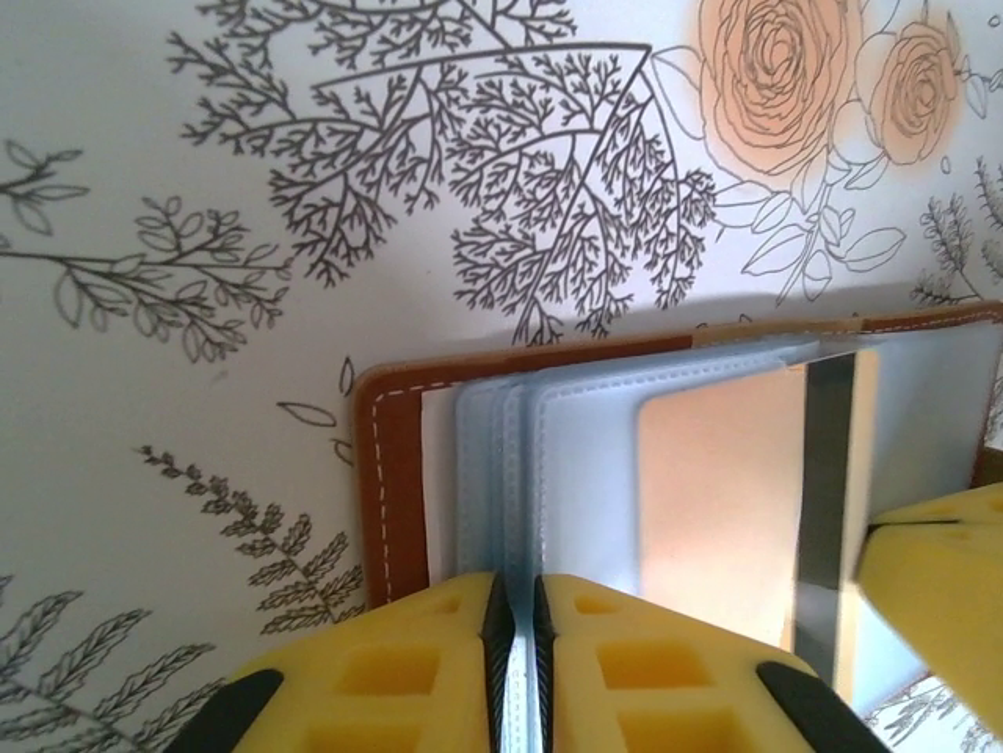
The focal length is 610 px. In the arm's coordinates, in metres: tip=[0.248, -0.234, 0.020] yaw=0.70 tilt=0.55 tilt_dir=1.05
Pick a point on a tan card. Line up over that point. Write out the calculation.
Tan card: at (718, 446)
Spot straight below the gripper: (518, 601)
Gap right in the image ≈ 0.037 m
Gap up in the image ≈ 0.019 m
Image right, in the arm's axes = (cos(yaw), sin(yaw)) = (cos(0.70), sin(0.70)) = (0.765, 0.644)
Image up, in the arm's axes = (-sin(yaw), cos(yaw)) = (-0.644, 0.765)
Move = gap right × image right + gap up × image up = 0.037 × (0.765, 0.644) + 0.019 × (-0.644, 0.765) = (0.016, 0.038) m
Goal = tip + move = (0.248, -0.234) + (0.016, 0.038) = (0.264, -0.196) m
Distance to move = √(0.016² + 0.038²) = 0.041 m
Already lined up (within 0.02 m)? 0.041 ≥ 0.02, so no
